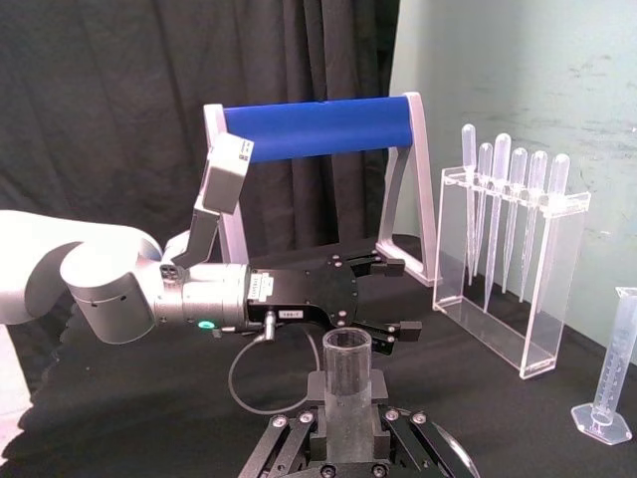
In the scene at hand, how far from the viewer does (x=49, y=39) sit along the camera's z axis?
944mm

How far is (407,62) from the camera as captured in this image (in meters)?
1.222

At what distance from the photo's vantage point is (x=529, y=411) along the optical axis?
362mm

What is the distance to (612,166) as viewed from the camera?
66.5 centimetres

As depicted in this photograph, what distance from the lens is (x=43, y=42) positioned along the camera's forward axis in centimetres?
94.4

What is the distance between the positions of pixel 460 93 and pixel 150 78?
80.2cm

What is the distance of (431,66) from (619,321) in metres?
0.987

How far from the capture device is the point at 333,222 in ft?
3.502

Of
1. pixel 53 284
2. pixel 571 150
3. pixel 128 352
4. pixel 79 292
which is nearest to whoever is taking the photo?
pixel 79 292

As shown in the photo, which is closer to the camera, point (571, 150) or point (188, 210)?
point (571, 150)

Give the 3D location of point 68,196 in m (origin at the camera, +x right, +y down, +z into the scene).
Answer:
(-0.701, -0.134, 1.072)

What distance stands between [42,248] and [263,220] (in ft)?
2.769

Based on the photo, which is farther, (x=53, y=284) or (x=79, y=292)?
(x=53, y=284)

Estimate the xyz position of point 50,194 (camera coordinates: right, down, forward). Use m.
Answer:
(-0.745, -0.139, 1.063)

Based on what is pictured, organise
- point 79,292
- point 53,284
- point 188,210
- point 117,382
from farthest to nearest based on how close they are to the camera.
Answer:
1. point 188,210
2. point 117,382
3. point 53,284
4. point 79,292

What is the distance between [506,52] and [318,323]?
2.644 ft

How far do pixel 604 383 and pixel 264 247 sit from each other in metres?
0.960

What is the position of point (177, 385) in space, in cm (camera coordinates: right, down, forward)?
(-15.7, 15.2, 42.3)

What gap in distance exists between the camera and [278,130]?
491mm

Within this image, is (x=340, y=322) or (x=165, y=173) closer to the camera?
(x=340, y=322)

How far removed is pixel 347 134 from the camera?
525 mm

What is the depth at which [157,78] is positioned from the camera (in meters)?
1.009

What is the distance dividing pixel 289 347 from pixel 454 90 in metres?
0.862
